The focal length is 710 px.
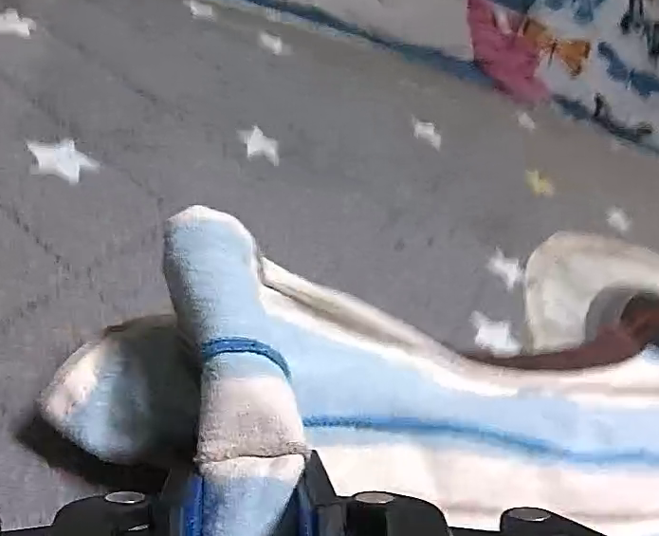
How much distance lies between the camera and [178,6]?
421 mm

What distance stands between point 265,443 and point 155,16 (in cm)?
33.2

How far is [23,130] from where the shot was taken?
264mm

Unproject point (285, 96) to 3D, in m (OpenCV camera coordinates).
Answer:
(-0.023, -0.095, 0.384)

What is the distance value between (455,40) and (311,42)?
1404mm

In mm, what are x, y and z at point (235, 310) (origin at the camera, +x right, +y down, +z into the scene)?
(-21, 10, 159)

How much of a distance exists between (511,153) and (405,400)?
30.4 cm

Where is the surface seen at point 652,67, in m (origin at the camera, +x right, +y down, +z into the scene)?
(1.019, -0.624, 1.997)

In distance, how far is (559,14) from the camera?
6.339 feet

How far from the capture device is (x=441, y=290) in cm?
30.6

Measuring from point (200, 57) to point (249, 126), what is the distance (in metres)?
0.068

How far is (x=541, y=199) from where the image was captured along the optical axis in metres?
0.435

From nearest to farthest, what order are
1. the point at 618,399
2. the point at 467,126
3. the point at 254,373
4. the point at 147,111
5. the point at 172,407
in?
1. the point at 254,373
2. the point at 172,407
3. the point at 618,399
4. the point at 147,111
5. the point at 467,126

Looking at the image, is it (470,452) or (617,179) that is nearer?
(470,452)

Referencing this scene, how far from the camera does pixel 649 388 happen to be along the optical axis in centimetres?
30.1

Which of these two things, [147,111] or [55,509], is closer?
[55,509]

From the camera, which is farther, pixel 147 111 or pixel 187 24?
pixel 187 24

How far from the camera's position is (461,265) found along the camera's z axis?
1.083ft

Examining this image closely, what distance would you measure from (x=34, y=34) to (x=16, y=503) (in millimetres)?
257

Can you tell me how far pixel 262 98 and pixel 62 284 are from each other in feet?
0.620

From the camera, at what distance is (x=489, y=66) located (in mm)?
1787

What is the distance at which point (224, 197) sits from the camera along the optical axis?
0.944 feet

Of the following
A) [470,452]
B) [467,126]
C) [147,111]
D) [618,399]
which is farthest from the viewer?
[467,126]
